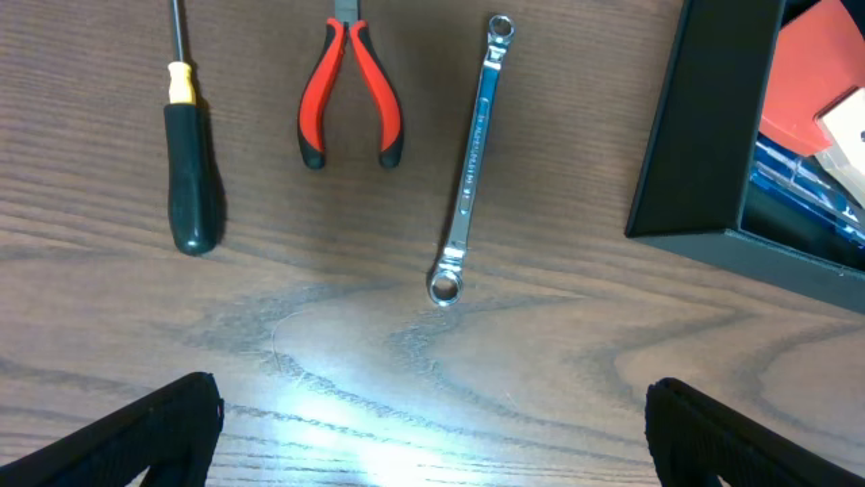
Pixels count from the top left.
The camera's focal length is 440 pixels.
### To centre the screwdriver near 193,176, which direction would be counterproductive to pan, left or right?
Right.

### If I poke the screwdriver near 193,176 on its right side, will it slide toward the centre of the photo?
No.

